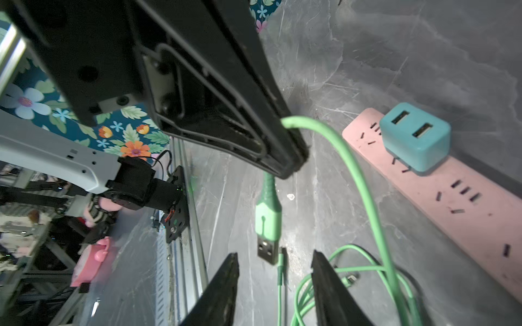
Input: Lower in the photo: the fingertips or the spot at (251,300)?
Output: The spot at (251,300)
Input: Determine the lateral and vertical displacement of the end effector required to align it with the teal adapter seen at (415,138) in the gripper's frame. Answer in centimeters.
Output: right 10.0 and up 4.3
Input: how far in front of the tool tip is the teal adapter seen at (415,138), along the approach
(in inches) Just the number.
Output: 2.3
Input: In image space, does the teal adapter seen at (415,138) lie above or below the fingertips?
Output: Above
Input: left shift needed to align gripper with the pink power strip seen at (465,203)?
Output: No
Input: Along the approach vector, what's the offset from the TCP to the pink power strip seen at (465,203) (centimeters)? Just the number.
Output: 4.2
